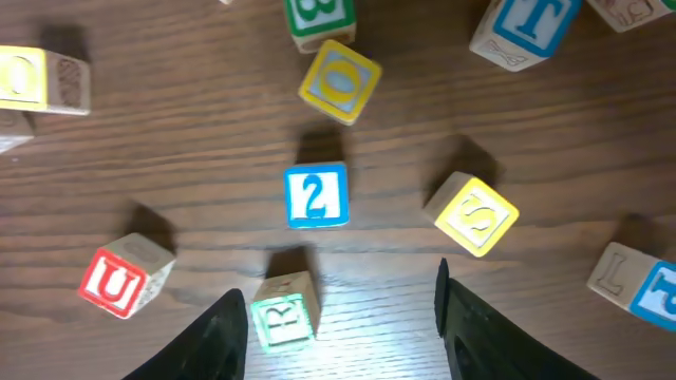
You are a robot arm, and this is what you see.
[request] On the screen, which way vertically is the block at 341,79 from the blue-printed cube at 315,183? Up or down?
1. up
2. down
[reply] 1
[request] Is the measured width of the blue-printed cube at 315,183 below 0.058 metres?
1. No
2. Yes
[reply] 2
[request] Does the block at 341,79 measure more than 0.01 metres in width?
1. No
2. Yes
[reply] 2
